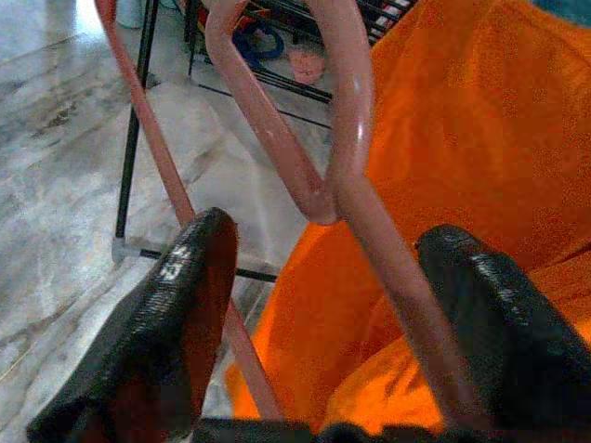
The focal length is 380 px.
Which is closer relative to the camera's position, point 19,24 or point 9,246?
point 9,246

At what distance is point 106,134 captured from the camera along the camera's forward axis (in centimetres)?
94.0

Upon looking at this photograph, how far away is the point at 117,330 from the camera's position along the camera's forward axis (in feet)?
0.199

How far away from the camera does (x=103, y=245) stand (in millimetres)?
789

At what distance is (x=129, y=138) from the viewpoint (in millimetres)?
641

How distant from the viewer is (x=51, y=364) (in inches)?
25.56

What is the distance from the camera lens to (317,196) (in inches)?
4.24

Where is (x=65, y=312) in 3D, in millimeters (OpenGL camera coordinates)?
(-426, -169, -699)

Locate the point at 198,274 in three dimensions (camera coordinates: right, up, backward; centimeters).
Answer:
(-1.8, -1.0, -7.1)

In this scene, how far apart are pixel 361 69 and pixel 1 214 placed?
2.932 ft

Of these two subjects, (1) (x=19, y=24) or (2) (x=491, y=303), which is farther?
(1) (x=19, y=24)

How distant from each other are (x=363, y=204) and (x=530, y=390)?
0.047 m

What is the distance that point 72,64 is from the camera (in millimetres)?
1020

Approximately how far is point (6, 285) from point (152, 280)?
2.641ft

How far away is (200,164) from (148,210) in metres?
0.194

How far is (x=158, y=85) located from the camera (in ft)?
3.578

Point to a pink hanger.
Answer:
(346, 148)

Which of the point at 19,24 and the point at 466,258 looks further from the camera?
the point at 19,24
